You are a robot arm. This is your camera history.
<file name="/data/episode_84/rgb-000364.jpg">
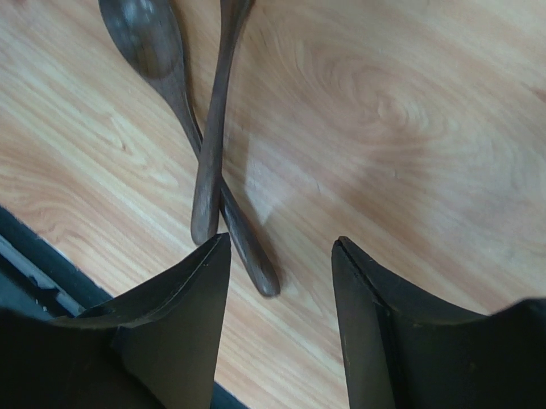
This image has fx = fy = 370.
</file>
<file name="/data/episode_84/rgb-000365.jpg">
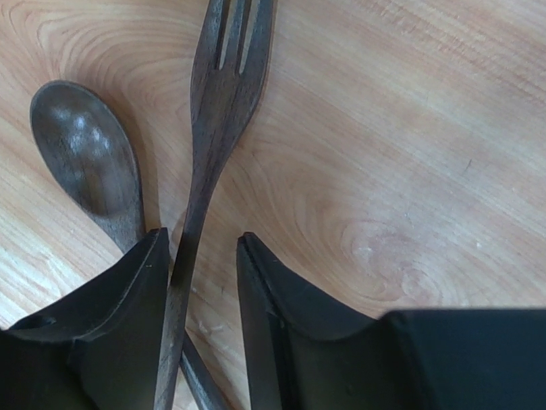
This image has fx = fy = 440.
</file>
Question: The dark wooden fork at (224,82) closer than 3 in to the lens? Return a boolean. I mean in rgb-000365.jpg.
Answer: False

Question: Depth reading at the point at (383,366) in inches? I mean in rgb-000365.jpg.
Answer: 1.4 in

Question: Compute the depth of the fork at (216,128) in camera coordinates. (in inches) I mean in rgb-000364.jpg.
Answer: 6.4 in

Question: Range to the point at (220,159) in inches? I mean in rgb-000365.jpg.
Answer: 5.7 in

